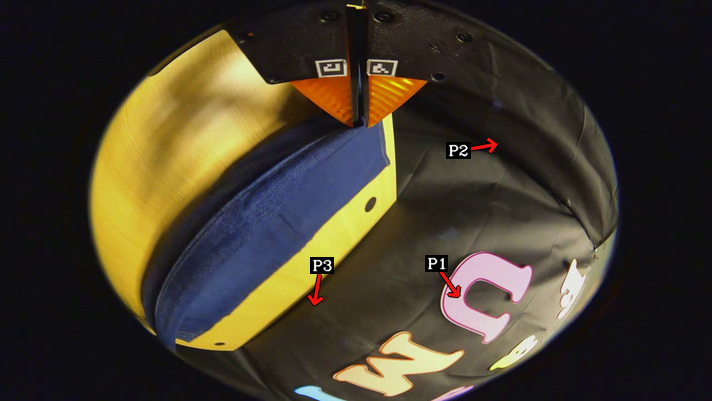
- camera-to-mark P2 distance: 545 mm.
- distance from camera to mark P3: 486 mm.
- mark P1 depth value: 385 mm.
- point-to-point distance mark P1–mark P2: 660 mm.
